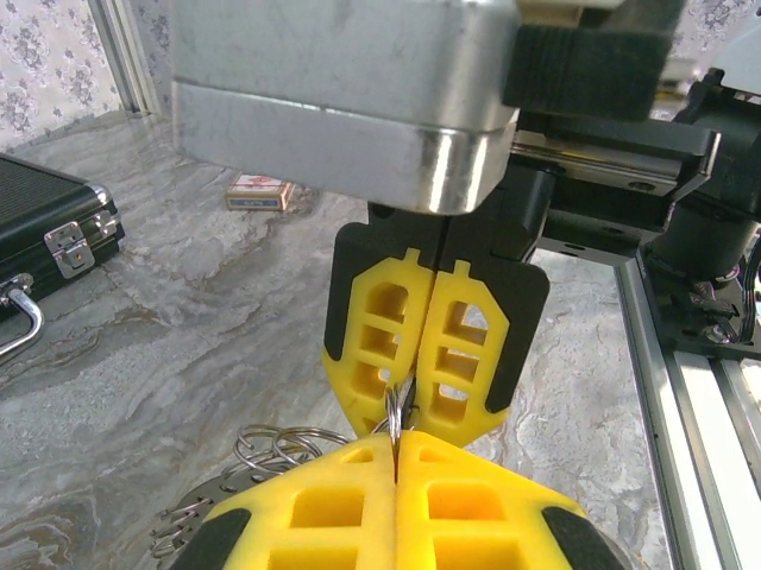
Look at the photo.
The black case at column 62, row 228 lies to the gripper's left.
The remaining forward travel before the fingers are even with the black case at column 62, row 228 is 26.0 cm.
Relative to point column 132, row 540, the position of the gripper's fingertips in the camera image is higher.
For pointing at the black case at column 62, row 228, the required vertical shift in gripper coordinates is down.
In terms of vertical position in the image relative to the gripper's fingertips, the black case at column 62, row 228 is further up.
